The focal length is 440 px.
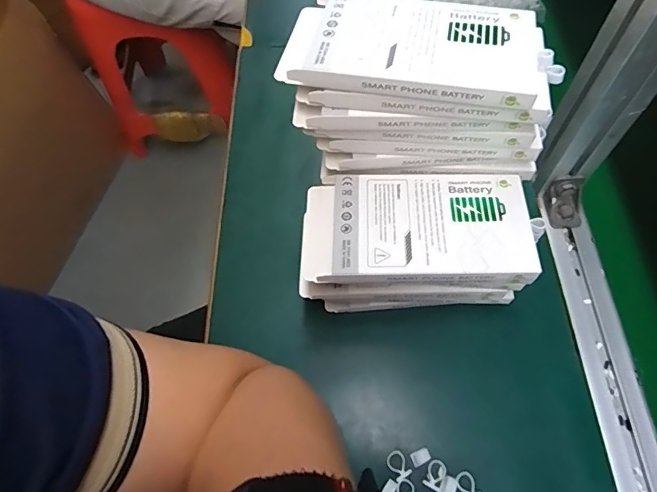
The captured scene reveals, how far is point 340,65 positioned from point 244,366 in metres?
0.187

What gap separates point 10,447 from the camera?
0.184m

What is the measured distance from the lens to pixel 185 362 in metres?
0.260

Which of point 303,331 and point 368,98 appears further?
point 303,331

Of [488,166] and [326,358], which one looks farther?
[326,358]

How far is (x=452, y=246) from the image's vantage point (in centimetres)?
28.2

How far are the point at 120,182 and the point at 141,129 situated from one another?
157mm

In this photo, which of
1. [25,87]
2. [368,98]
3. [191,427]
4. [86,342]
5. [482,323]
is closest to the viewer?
[86,342]

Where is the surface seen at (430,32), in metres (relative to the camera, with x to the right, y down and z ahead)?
(0.062, -0.130, 0.254)

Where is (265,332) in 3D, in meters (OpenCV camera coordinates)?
(-0.047, 0.067, 0.359)

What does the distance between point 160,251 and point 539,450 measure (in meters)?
0.904

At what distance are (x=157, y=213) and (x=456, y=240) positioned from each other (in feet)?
3.134

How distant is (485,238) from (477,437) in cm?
15.8

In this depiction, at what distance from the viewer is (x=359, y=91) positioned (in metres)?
0.253

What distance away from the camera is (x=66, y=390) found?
0.636 ft

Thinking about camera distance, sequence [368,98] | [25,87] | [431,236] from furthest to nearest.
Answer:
[25,87], [431,236], [368,98]

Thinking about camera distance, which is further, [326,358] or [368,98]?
[326,358]

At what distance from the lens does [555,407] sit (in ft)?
1.049

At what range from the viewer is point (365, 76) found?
0.803 ft

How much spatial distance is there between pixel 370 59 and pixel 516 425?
27.9cm

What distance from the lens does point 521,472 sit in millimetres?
309

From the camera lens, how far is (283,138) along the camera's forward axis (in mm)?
445

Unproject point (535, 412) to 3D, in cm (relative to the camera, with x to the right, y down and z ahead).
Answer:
(15.6, 12.4, 32.3)
